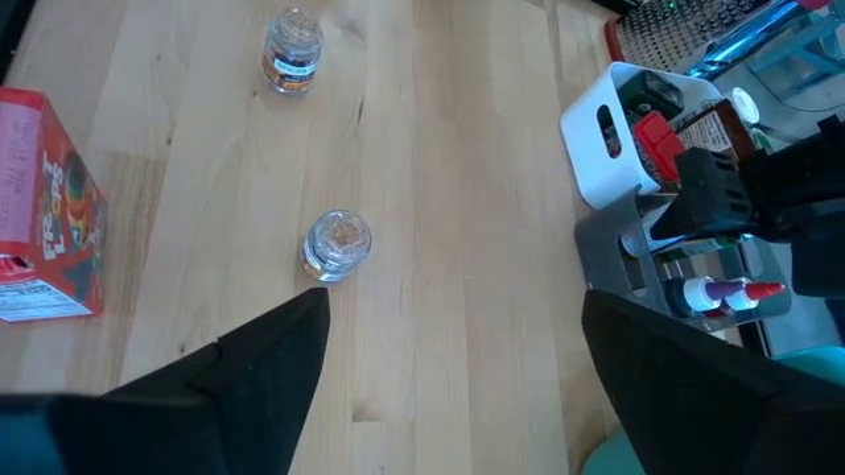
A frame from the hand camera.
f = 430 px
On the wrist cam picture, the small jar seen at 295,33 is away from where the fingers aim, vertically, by 3.3 inches up.
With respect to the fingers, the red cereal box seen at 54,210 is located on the left.
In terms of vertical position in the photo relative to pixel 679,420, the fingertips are further up.
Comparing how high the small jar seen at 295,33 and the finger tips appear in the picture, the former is higher.
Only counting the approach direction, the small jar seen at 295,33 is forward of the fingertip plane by 9.5 inches.
